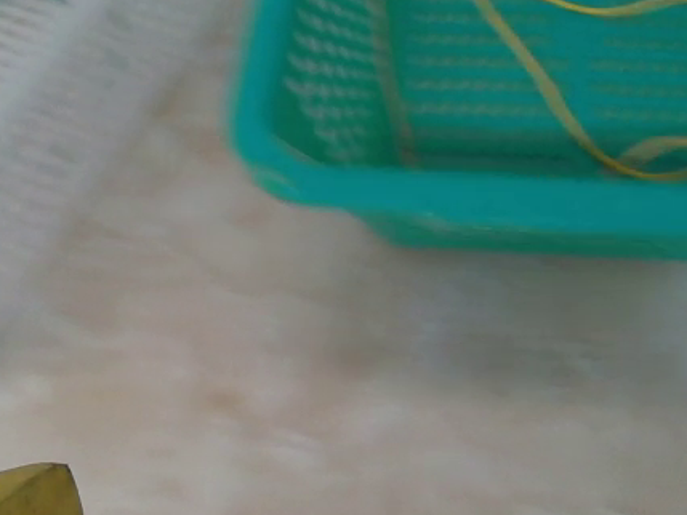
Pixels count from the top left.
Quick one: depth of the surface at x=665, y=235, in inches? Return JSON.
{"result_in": 6.5}
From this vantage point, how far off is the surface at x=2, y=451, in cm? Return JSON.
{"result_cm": 26.6}
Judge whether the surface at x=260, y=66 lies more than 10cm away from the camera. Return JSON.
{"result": true}
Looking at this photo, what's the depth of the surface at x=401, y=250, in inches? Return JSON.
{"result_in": 11.1}
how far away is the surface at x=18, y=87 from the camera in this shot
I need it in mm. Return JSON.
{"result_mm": 342}
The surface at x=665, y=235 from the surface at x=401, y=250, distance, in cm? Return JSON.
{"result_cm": 13.2}
